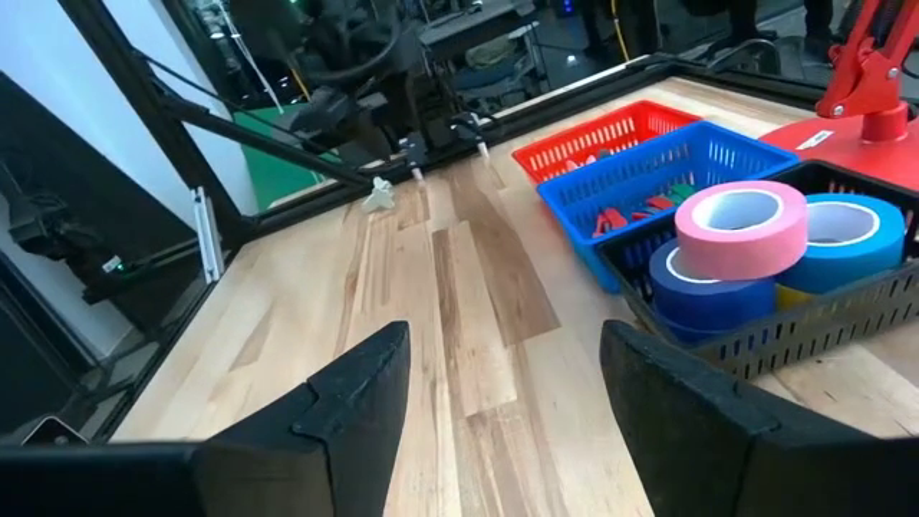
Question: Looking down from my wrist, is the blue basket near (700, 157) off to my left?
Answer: nope

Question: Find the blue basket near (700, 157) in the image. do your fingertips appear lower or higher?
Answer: The fingertips are lower in the image.

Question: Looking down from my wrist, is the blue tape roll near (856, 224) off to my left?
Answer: nope

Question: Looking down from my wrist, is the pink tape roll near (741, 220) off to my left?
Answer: nope

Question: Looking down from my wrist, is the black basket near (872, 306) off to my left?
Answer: nope

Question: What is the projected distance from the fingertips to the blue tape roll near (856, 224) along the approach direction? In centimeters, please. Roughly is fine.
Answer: 14 centimeters along the approach axis.

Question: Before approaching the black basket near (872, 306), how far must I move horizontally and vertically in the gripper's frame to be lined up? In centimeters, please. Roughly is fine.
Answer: It's 18 centimeters right and 4 centimeters down in the gripper's frame.

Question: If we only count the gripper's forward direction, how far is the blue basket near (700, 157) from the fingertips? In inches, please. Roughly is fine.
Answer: Approx. 12 inches.

